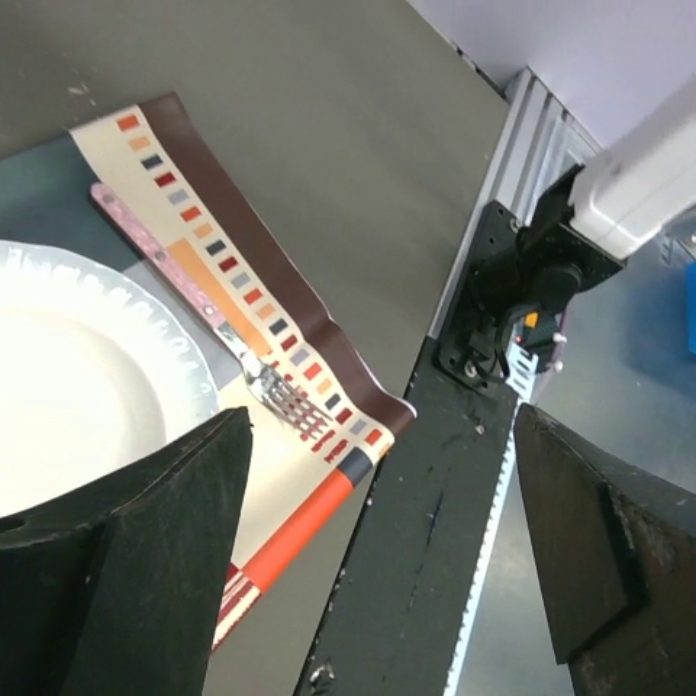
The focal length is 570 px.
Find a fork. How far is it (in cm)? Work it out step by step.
Pixel: (268, 387)
Endpoints: (91, 196), (319, 436)
Size in the image = √((319 - 91)² + (436 - 196)²) = 331 px
Real size ≈ 21.7 cm
Depth = focal length · real size / size in the image = 570 · 21.7 / 331 = 37.4 cm
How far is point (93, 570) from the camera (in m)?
0.07
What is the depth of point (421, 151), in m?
0.54
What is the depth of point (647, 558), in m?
0.07
